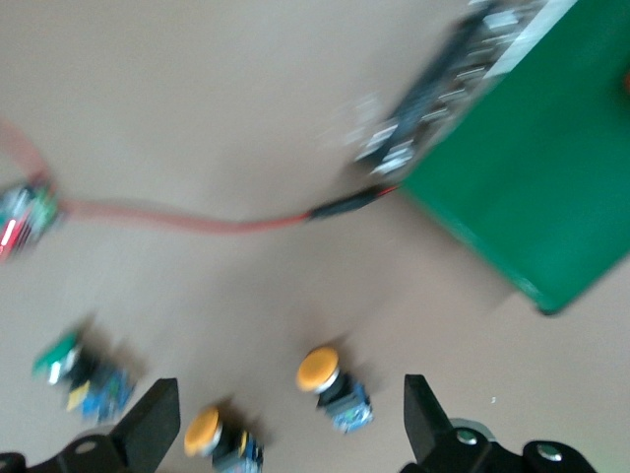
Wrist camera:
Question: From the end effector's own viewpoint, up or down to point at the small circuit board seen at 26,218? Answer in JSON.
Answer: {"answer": "up"}

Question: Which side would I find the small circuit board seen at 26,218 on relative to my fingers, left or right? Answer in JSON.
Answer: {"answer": "left"}

